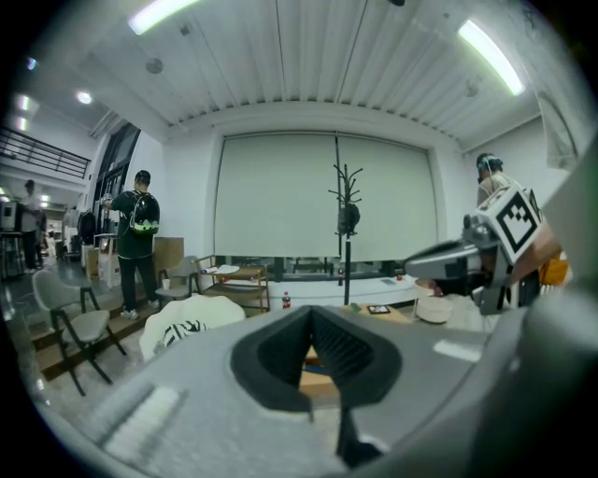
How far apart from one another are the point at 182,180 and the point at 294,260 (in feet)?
6.49

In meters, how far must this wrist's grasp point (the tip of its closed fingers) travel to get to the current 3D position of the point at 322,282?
1.85

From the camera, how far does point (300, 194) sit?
1.76 meters

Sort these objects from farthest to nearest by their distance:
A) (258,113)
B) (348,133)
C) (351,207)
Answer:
(348,133) → (258,113) → (351,207)

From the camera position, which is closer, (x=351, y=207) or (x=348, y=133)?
(x=351, y=207)

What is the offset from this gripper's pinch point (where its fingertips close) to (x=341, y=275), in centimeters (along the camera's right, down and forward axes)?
(44.8, 46.5, 152.9)

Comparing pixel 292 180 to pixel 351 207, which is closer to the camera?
pixel 351 207

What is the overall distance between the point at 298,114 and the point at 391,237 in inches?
81.67

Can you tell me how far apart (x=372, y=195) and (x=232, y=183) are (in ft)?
6.31

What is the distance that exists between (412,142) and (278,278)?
117.08 inches

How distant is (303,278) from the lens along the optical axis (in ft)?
6.18

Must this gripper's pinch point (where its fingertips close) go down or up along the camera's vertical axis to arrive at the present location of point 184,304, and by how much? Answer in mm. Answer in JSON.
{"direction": "down", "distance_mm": 582}

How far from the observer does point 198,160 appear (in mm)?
1528

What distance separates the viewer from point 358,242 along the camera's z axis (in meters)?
1.77

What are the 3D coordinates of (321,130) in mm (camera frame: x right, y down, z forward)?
(258, -1497, 1761)

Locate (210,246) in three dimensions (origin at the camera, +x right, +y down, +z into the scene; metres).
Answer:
(-1.241, 0.181, 1.667)

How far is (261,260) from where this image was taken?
6.719 feet

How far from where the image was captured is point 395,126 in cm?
152.3

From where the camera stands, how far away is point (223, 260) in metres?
1.96

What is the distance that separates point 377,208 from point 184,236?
2626mm

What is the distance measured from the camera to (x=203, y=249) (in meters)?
1.54

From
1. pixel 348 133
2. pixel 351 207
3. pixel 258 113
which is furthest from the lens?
pixel 348 133

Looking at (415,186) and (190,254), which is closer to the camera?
(190,254)

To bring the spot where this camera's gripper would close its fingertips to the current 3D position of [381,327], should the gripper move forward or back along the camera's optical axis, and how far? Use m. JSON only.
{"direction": "back", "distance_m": 0.046}

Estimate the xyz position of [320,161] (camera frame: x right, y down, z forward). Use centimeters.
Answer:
(21.6, -96.6, 177.2)

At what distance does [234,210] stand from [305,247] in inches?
41.88

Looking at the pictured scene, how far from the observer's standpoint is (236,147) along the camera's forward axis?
68.83 inches
